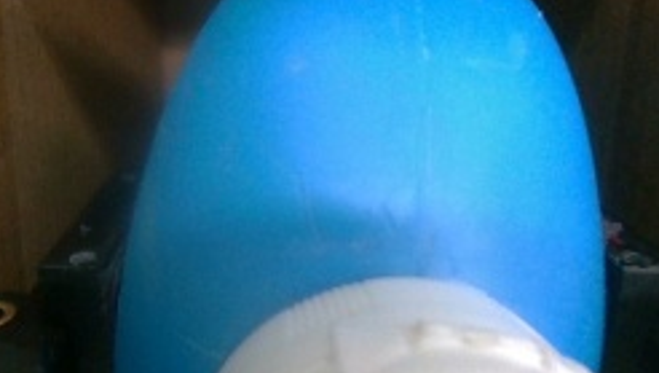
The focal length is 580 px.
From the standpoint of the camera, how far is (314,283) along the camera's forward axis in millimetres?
73

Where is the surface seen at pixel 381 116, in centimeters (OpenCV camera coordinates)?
(0.6, -0.9, 7.4)

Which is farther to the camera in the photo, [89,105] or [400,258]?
[89,105]

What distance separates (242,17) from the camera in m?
0.08

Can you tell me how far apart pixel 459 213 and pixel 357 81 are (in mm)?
21

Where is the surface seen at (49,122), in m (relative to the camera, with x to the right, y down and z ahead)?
(-0.043, -0.010, 0.085)

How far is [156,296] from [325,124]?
0.105ft

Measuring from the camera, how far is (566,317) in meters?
0.08

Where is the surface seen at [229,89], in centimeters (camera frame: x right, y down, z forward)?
(-1.3, -1.3, 7.6)

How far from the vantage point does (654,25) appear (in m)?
0.09

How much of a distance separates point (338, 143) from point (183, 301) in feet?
0.10

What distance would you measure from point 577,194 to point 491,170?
1.4 centimetres

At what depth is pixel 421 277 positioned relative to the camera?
74 mm

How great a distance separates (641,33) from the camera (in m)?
0.10

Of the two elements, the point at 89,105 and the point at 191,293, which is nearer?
the point at 191,293

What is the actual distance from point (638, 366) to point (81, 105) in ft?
0.31

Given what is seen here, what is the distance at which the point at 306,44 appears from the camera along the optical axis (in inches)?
2.96

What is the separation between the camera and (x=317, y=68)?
0.07 m

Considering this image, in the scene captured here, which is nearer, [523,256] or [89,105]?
[523,256]

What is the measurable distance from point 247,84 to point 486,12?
0.03 meters

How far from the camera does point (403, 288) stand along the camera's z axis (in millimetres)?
70
